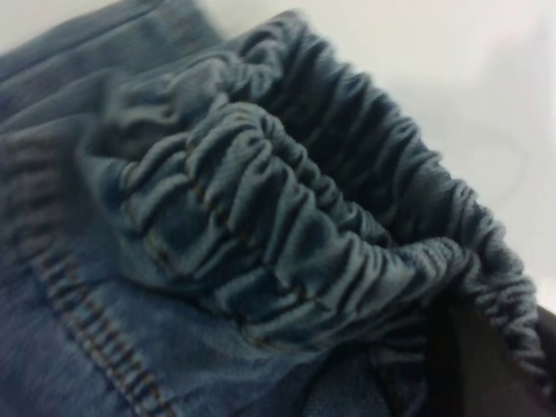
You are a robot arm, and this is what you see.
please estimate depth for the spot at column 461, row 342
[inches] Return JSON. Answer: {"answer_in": 4.1}
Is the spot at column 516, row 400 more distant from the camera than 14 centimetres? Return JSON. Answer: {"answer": false}
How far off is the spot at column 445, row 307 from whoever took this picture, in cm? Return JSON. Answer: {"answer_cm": 12.0}
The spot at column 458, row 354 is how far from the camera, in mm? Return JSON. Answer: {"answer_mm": 100}
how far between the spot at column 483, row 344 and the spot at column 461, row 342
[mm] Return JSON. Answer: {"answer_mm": 4}
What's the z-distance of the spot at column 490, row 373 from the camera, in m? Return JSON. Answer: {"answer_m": 0.093}
